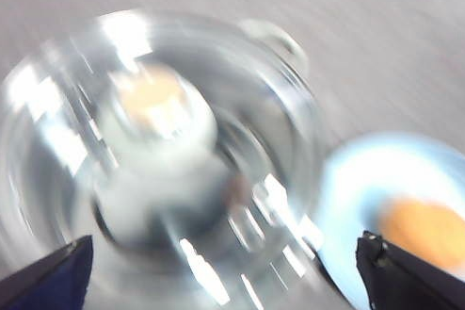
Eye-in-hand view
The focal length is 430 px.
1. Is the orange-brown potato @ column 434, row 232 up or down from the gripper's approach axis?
down
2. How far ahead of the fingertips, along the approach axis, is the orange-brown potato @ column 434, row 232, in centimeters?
21.0
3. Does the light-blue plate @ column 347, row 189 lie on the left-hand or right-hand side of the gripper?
right
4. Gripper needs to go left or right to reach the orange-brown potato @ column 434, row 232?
right
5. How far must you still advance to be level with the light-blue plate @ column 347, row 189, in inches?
11.0
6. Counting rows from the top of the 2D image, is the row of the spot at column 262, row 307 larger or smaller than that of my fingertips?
larger
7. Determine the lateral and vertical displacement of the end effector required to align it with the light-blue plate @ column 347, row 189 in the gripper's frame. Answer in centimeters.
right 12.2, down 10.7
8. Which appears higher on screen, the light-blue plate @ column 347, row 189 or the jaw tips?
the light-blue plate @ column 347, row 189
